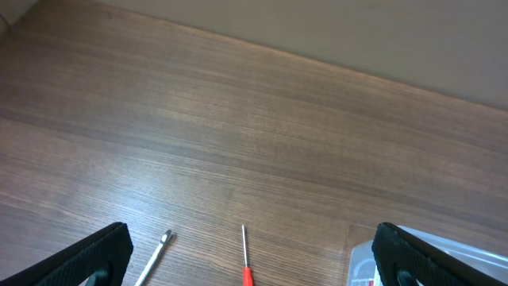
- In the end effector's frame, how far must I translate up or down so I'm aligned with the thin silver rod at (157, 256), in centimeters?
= down by 18.5
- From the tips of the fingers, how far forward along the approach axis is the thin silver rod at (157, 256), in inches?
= 5.8
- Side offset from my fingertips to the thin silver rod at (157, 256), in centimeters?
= left by 11.7
